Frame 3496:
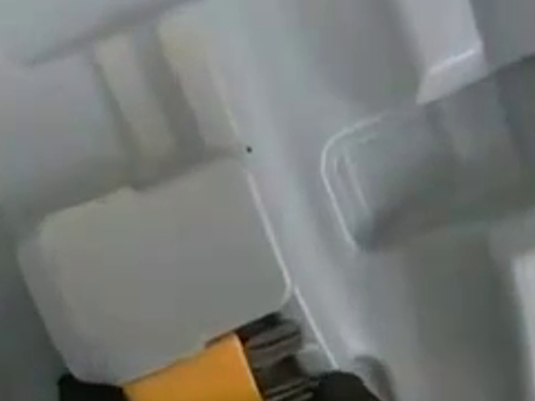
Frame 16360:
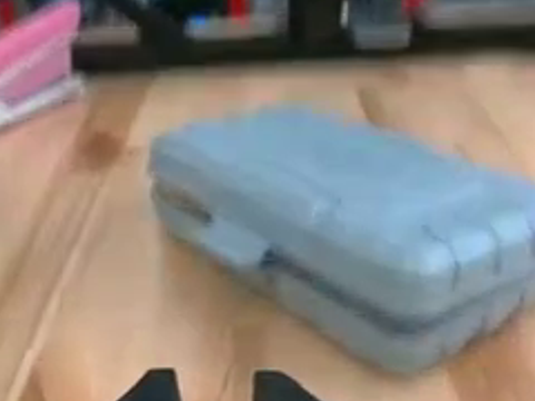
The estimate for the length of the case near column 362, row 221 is 0.204m.
